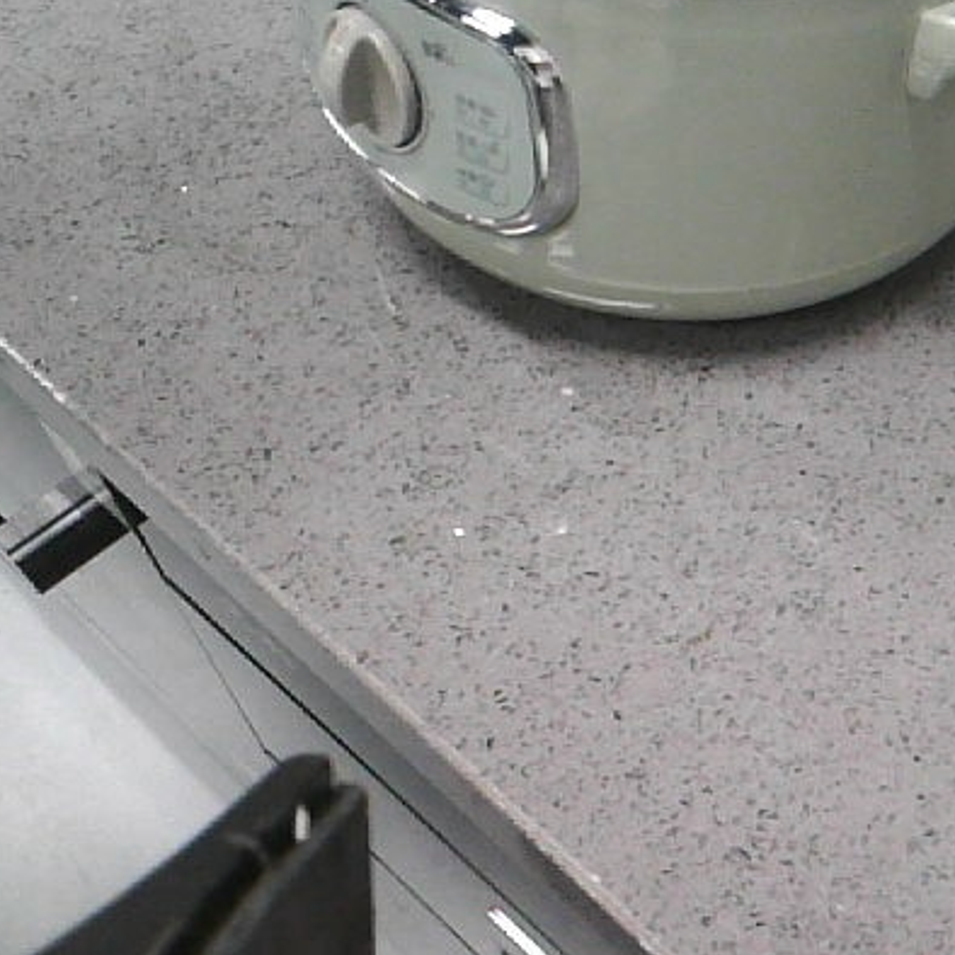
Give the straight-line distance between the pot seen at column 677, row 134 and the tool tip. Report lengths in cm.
My estimate: 24.4 centimeters.

